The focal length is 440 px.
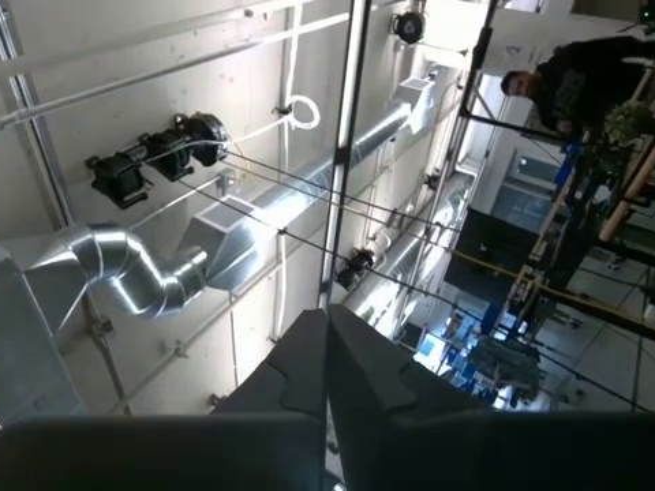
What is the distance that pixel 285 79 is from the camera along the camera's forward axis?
2.799 meters

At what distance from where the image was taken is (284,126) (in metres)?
3.025

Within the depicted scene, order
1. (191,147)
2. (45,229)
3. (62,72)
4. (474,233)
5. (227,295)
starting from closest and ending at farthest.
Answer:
1. (62,72)
2. (45,229)
3. (191,147)
4. (474,233)
5. (227,295)

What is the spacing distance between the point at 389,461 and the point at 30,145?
1.998 m

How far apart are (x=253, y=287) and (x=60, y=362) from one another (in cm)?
197.9

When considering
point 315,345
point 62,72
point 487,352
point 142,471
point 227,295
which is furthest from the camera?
point 487,352

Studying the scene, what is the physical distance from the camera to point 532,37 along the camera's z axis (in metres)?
3.191

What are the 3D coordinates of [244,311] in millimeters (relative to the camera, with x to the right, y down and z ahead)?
(-731, 580, 3818)

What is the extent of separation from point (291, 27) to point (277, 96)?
40.7 cm

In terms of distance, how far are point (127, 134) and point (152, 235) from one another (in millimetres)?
650

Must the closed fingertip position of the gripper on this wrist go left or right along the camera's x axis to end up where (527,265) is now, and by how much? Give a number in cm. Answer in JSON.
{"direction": "right", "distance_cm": 115.3}

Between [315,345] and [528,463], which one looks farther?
[315,345]

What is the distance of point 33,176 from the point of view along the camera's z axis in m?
1.682

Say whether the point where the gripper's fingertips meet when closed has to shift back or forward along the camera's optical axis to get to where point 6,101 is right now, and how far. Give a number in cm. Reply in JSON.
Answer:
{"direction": "forward", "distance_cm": 137.2}

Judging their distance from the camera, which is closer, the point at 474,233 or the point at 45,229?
the point at 45,229

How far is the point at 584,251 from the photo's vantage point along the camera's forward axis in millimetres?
2695

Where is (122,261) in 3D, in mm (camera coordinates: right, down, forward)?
(-952, 73, 1955)

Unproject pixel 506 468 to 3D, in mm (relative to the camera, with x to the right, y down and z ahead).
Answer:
(15, 19, 38)

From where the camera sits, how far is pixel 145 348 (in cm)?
294.3

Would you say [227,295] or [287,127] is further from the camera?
[227,295]

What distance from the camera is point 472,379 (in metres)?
5.190

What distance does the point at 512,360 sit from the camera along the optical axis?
4924 millimetres

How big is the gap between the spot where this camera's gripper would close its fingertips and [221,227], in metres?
2.512

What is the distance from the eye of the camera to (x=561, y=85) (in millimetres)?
2774

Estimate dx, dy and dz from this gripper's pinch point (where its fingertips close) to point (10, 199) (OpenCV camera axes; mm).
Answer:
(-1271, -203, 1531)

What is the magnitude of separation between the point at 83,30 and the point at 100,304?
1.496 metres

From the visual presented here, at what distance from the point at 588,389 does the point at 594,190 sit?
8.422 feet
